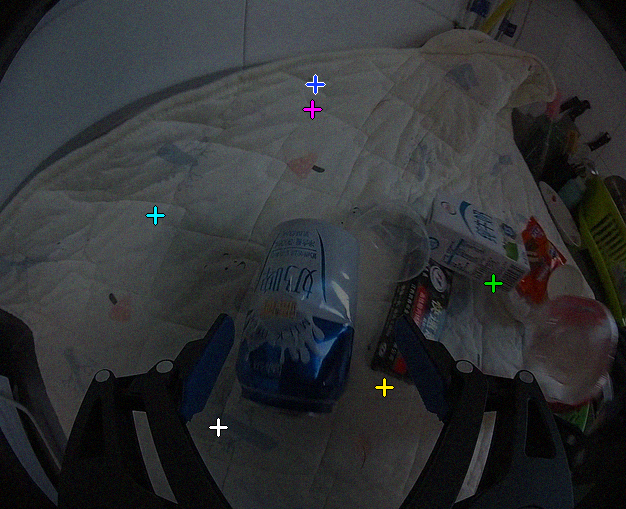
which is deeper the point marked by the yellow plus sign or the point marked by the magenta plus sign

The point marked by the magenta plus sign is the more distant one.

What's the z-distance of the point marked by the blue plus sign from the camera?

17.6 centimeters from the camera.

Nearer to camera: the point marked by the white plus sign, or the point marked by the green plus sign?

Should be the point marked by the white plus sign.

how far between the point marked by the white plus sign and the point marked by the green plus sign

About 25.5 centimeters apart.

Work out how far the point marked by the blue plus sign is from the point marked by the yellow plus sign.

About 25.5 centimeters.

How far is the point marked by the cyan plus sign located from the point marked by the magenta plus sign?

Approximately 16.4 centimeters.

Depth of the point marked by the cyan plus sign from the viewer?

Looks like 16.3 centimeters.

